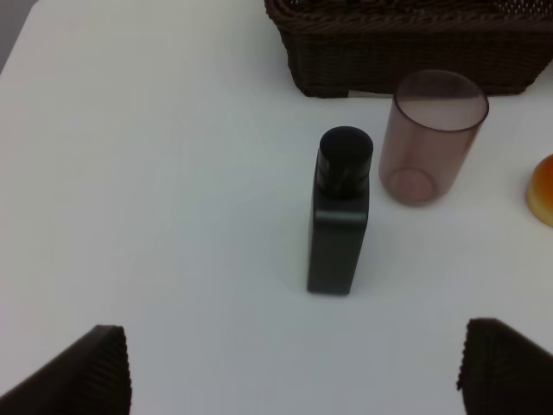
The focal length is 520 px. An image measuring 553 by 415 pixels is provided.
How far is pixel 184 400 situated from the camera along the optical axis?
1.110ft

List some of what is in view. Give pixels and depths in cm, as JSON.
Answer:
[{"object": "upright pump bottle", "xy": [338, 224], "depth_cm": 31.5}]

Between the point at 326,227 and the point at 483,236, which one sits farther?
the point at 483,236

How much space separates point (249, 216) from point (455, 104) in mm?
180

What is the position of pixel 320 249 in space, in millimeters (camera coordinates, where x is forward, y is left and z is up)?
(335, -25, -25)

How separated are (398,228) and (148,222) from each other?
20.1cm

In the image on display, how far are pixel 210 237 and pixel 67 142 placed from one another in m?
0.167

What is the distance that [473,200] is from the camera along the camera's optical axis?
1.442 ft

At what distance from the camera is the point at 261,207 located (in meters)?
0.432

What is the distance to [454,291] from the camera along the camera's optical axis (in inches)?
15.31

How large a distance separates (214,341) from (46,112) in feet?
0.922

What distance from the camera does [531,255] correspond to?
0.408 m

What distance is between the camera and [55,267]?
0.395 metres

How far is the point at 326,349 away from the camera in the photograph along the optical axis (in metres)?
0.361

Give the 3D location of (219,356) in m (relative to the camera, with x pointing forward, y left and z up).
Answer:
(0.356, 0.041, -0.099)

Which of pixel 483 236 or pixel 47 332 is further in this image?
pixel 483 236

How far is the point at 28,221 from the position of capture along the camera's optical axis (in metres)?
0.419

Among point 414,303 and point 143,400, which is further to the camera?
point 414,303
